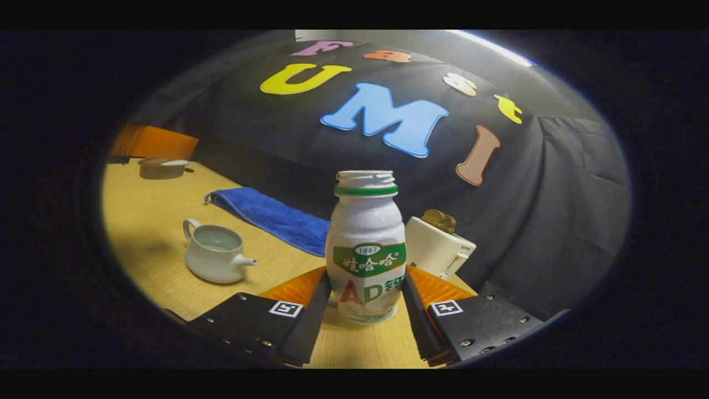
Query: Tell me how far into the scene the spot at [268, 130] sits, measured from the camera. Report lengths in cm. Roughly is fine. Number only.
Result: 43
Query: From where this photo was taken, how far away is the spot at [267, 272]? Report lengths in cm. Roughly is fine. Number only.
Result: 19
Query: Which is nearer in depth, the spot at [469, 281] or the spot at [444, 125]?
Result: spot at [444, 125]
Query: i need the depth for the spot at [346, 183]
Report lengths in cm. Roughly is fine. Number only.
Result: 10
